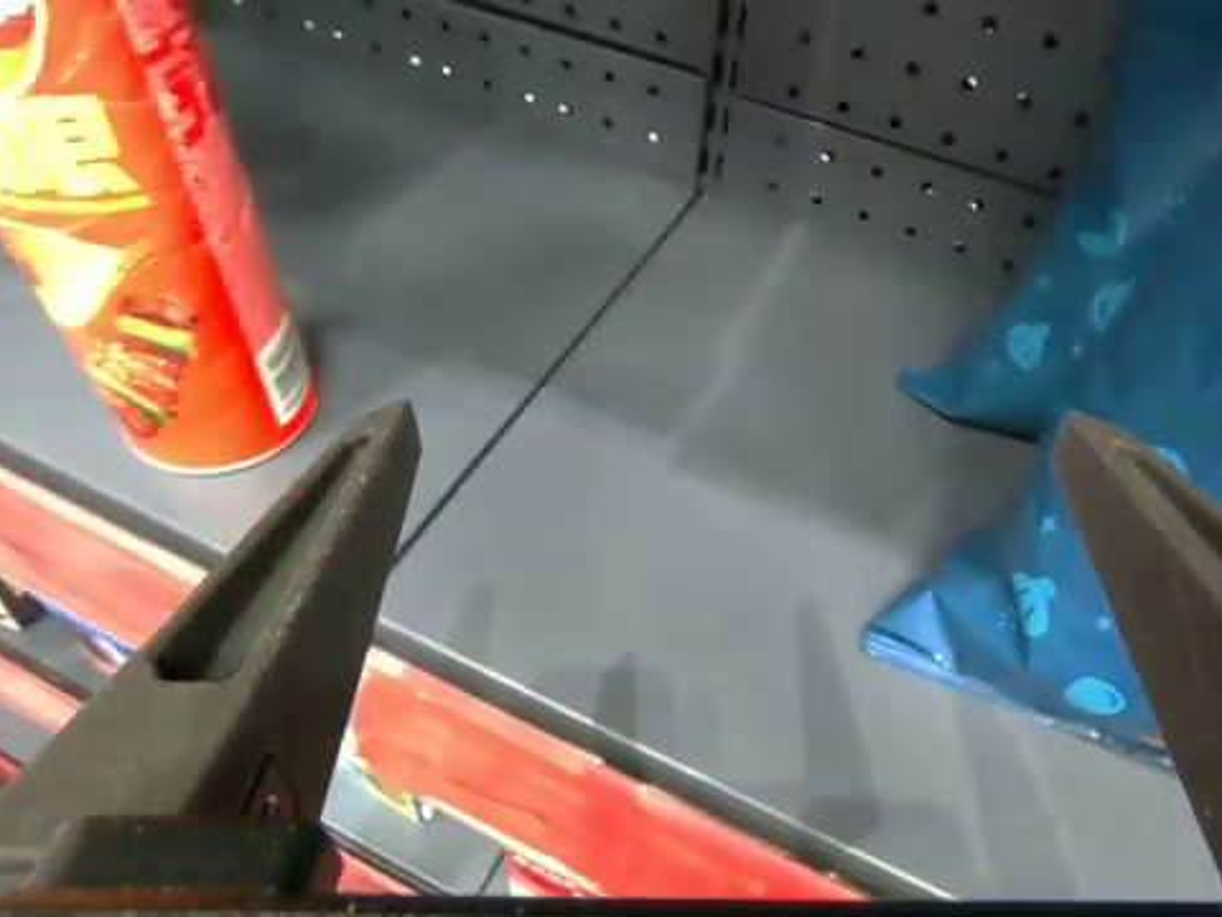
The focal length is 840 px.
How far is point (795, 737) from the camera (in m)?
0.26
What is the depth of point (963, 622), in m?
0.27
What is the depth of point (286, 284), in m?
0.38
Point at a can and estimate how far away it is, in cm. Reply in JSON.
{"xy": [57, 85], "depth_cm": 19.8}
